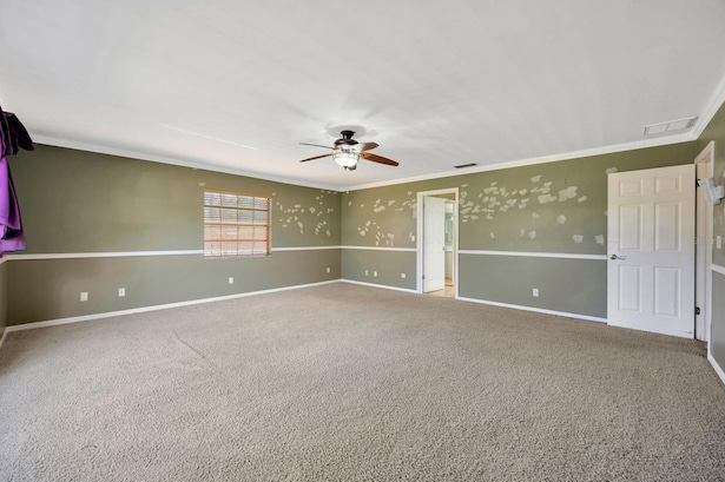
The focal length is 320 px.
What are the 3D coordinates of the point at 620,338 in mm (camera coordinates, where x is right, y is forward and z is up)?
(2968, 3689, -1127)

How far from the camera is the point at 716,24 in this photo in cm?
180

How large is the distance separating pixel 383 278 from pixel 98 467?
5.81m

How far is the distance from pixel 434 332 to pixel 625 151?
347 centimetres

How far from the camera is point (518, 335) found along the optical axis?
3.82m

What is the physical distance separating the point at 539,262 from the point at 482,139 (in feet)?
7.40

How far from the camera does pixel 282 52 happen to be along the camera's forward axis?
6.69 ft

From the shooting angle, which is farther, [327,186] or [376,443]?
[327,186]

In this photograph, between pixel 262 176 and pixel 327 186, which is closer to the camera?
pixel 262 176

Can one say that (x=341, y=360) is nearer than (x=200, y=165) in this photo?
Yes

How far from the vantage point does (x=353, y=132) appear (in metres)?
3.49

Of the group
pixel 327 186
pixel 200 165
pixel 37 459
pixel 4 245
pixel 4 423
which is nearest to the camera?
pixel 37 459

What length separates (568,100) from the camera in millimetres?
2829

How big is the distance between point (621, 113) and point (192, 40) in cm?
378

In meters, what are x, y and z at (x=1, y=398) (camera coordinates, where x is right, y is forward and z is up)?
(-2.58, 2.21, -1.13)

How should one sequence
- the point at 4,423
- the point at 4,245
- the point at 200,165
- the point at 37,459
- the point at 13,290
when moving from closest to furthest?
1. the point at 37,459
2. the point at 4,423
3. the point at 4,245
4. the point at 13,290
5. the point at 200,165

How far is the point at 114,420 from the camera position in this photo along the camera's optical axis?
201 centimetres

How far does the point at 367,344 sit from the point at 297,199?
423 centimetres

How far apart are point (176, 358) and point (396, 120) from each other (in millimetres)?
3199

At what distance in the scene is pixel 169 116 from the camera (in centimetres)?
313

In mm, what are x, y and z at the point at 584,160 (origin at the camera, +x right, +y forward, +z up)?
(3124, 4511, 1131)

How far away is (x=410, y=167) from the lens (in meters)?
5.55

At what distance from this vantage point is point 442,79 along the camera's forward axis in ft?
7.89
